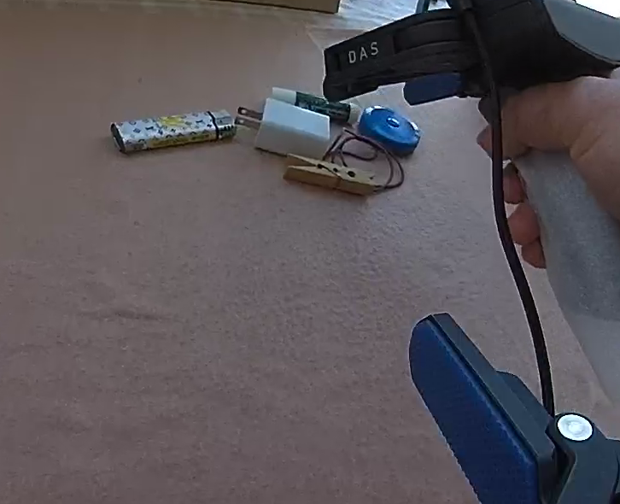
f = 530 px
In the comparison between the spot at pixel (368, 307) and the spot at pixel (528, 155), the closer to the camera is the spot at pixel (528, 155).
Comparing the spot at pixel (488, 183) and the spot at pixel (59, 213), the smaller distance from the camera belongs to the spot at pixel (59, 213).
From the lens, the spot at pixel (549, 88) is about 7.6 in away.
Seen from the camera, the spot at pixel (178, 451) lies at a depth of 7.7 in.
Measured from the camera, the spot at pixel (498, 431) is 3.2 in away.
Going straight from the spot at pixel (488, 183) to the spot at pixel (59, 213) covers 12.7 in.
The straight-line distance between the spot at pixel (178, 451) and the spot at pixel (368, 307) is 5.1 in.
